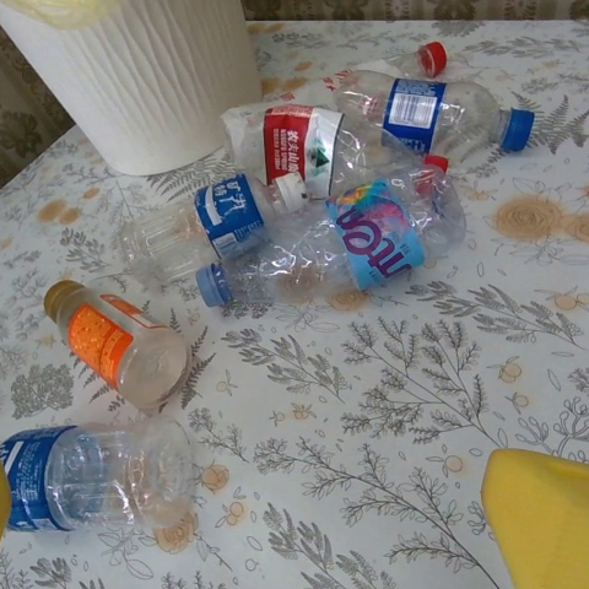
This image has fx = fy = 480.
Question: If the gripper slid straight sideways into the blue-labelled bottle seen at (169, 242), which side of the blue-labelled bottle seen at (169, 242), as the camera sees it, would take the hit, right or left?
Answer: right

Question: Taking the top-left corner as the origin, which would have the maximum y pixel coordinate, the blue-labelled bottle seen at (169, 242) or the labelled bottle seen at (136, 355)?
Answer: the labelled bottle

